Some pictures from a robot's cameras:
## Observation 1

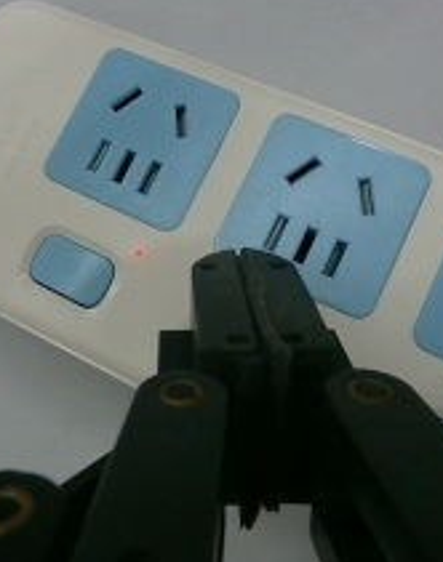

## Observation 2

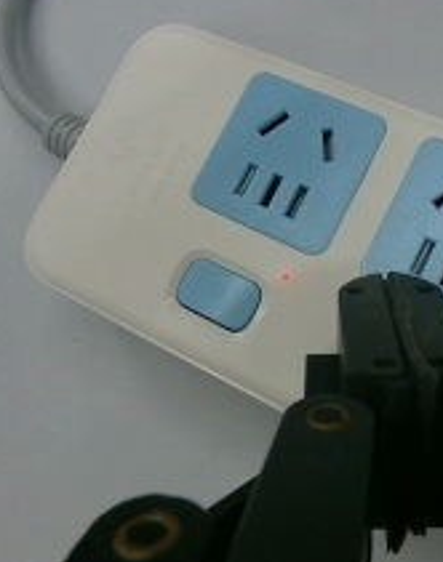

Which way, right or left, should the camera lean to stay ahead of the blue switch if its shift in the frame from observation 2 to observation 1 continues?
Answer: left
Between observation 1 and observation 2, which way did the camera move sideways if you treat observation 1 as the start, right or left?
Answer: left
